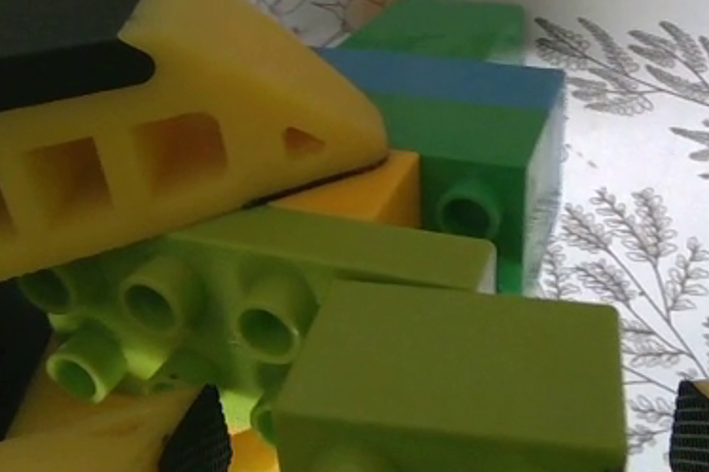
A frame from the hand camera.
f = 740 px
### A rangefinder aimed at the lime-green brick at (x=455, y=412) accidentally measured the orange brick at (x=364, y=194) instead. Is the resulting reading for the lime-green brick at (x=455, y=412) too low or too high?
Too high.

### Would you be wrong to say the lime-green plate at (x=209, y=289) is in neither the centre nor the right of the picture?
No.

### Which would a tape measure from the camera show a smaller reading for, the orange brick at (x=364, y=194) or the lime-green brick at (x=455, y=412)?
The lime-green brick.

